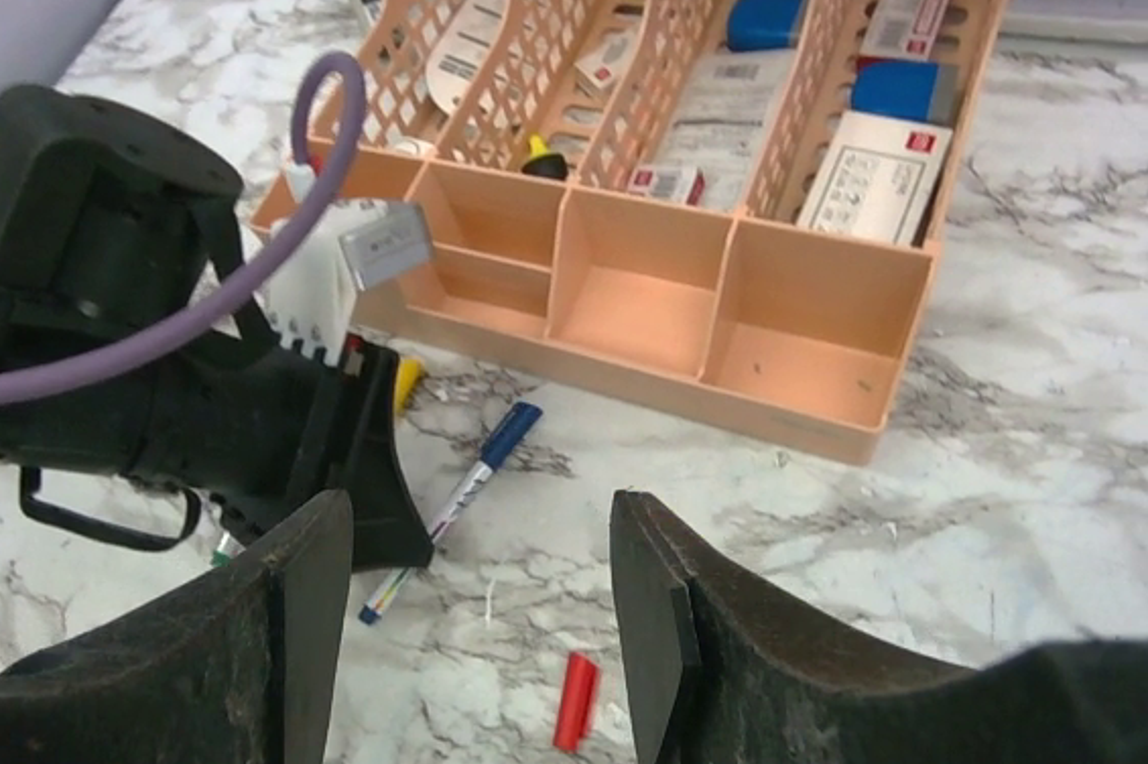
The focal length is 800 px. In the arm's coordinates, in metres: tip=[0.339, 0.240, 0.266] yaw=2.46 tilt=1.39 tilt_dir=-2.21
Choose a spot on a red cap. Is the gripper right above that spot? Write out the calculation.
Red cap: pixel (584, 673)
Going straight down, the gripper lands at: (628, 706)
Error right in the image ≈ -0.019 m
Error up in the image ≈ 0.013 m
Image right, in the arm's axes = (cos(yaw), sin(yaw)) = (cos(2.46), sin(2.46)) = (-0.777, 0.630)
Image up, in the arm's axes = (-sin(yaw), cos(yaw)) = (-0.630, -0.777)
Move = error right · image right + error up · image up = -0.019 · (-0.777, 0.630) + 0.013 · (-0.630, -0.777) = (0.007, -0.022) m
Target = tip + move = (0.339, 0.240) + (0.007, -0.022) = (0.346, 0.218) m
Distance to move = √(0.007² + (-0.022)²) = 0.023 m
Lined up (within 0.02 m)? 0.023 ≥ 0.02, so no
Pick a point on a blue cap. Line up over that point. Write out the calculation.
Blue cap: pixel (521, 419)
Going straight down, the gripper lands at: (628, 706)
Error right in the image ≈ -0.043 m
Error up in the image ≈ 0.142 m
Image right, in the arm's axes = (cos(yaw), sin(yaw)) = (cos(2.46), sin(2.46)) = (-0.777, 0.630)
Image up, in the arm's axes = (-sin(yaw), cos(yaw)) = (-0.630, -0.777)
Move = error right · image right + error up · image up = -0.043 · (-0.777, 0.630) + 0.142 · (-0.630, -0.777) = (-0.056, -0.137) m
Target = tip + move = (0.339, 0.240) + (-0.056, -0.137) = (0.283, 0.103) m
Distance to move = √((-0.056)² + (-0.137)²) = 0.148 m
Lined up already (within 0.02 m)? 0.148 ≥ 0.02, so no
